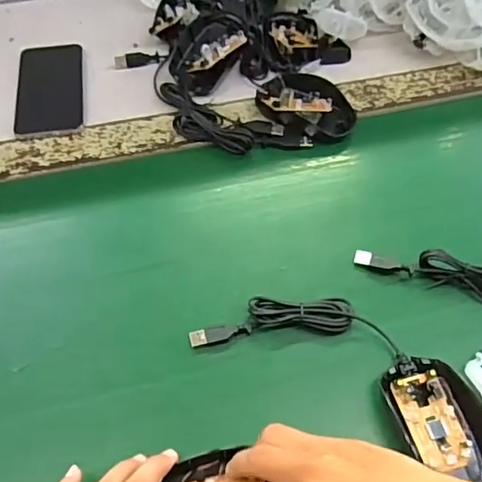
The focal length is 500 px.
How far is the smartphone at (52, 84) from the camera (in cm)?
52.8
